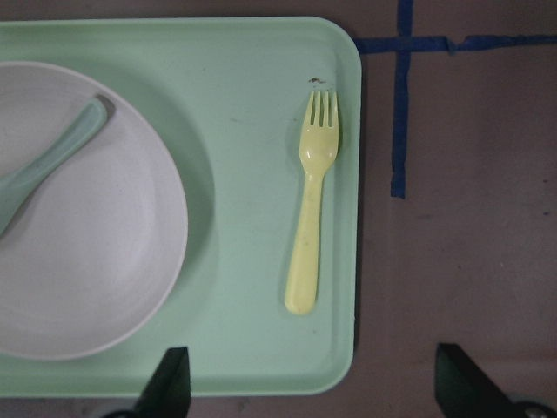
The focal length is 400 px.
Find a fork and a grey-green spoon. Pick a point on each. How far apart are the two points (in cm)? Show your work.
Fork: pixel (319, 126), depth ≈ 29.5 cm
Grey-green spoon: pixel (18, 183), depth ≈ 29.4 cm
Difference across the image ≈ 22.3 cm
Depth difference = 29.5 - 29.4 = 0.1 cm
Total distance = √(difference across the image² + depth difference²) = √(22.3² + 0.1²) = 22.3 cm
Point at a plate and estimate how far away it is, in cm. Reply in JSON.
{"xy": [93, 247], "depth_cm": 31.3}
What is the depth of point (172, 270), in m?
0.291
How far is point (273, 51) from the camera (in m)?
0.296
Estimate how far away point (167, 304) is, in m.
0.326
